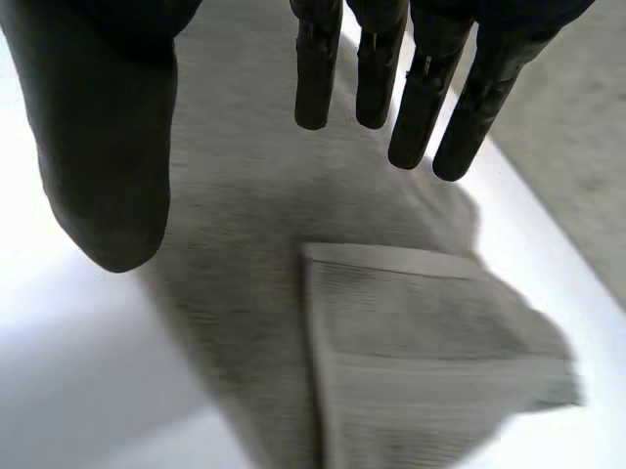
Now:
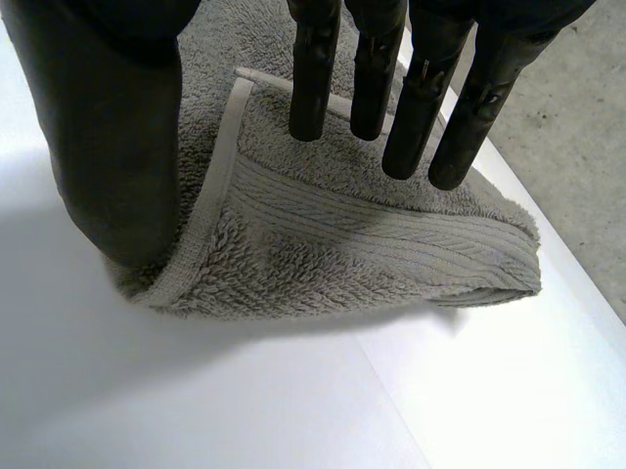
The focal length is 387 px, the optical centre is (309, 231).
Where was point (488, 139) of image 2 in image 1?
[537, 201]
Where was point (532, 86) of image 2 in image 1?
[583, 151]
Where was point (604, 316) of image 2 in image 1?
out of view
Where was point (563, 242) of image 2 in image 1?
[622, 309]
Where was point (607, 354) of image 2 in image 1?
out of view
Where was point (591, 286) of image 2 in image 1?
out of view
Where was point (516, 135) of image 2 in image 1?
[567, 198]
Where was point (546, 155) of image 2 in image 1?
[599, 220]
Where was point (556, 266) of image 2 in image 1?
[608, 340]
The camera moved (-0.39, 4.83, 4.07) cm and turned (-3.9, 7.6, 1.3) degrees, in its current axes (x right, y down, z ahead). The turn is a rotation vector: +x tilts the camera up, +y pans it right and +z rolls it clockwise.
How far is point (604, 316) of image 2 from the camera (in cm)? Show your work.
In image 1: out of view, so can't triangulate
Estimated depth ≈ 48.2 cm
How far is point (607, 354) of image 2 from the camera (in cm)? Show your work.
In image 1: out of view, so can't triangulate
Estimated depth ≈ 39.3 cm
